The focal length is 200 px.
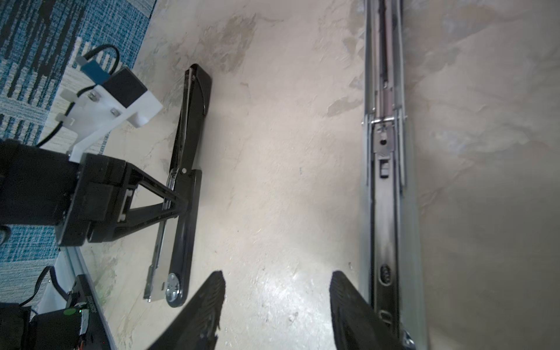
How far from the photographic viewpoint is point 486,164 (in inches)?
4.48

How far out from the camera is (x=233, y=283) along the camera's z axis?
0.640 ft

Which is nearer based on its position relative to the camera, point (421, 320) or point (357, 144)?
point (421, 320)

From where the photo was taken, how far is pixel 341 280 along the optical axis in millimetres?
85

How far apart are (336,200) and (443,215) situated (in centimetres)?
6.6

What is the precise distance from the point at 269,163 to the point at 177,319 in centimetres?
14.8

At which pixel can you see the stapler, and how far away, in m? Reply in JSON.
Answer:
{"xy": [181, 236], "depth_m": 0.240}

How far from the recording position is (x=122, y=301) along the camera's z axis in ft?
0.994

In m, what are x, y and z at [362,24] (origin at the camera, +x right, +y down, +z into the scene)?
(0.076, -0.123, 0.174)

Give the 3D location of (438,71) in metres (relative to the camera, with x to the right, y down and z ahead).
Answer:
(0.112, -0.066, 0.136)

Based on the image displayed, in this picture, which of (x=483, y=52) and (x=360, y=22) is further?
(x=360, y=22)

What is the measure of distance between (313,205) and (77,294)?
0.503 m

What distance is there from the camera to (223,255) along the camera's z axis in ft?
0.687

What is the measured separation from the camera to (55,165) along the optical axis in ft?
0.498

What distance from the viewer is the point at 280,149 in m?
0.196

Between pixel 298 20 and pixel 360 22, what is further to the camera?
pixel 298 20

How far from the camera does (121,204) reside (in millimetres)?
171

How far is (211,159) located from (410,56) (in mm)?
221
